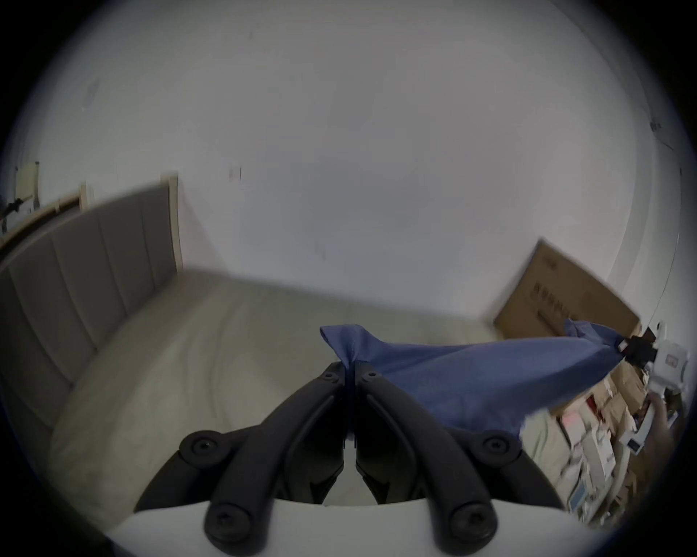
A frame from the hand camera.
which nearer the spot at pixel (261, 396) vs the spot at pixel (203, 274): the spot at pixel (261, 396)
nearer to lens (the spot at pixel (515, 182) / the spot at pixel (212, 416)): the spot at pixel (212, 416)
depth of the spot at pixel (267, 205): 0.614 m
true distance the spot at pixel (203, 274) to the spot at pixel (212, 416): 0.545 m
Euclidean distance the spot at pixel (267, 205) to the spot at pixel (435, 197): 0.552 m
